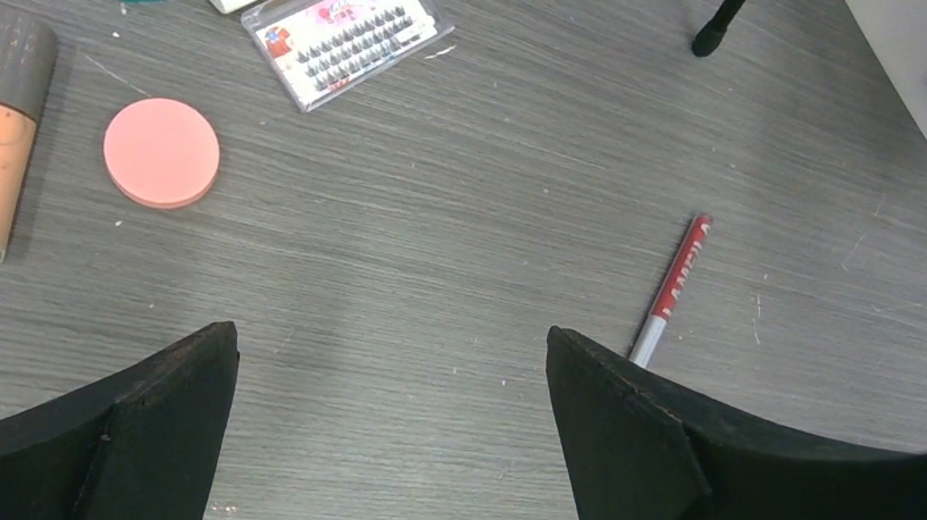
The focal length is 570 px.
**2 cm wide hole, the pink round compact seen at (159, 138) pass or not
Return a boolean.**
False

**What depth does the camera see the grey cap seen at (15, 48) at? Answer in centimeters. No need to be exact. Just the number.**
26

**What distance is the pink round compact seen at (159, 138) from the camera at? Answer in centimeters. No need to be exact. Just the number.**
29

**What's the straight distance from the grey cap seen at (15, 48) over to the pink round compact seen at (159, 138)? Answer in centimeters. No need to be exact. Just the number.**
7

